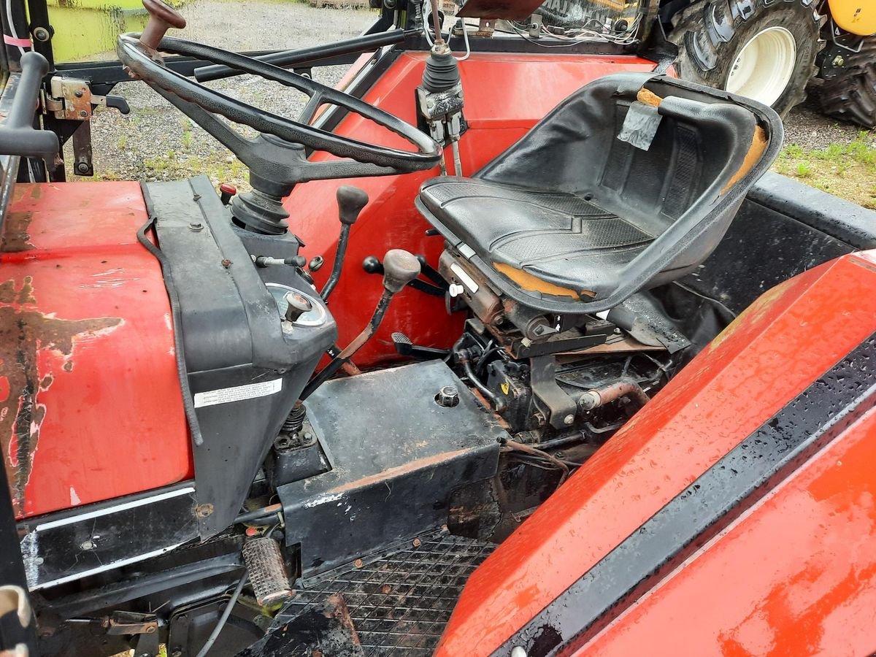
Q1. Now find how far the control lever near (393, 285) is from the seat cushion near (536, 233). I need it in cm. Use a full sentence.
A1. Measured point to point, the seat cushion near (536, 233) and the control lever near (393, 285) are 32.4 cm apart.

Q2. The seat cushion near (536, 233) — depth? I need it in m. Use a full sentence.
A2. The seat cushion near (536, 233) has a depth from the camera of 1.622 m.

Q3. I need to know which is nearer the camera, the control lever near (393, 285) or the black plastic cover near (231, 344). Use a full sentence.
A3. Measured from the camera, the closer of the control lever near (393, 285) and the black plastic cover near (231, 344) is the black plastic cover.

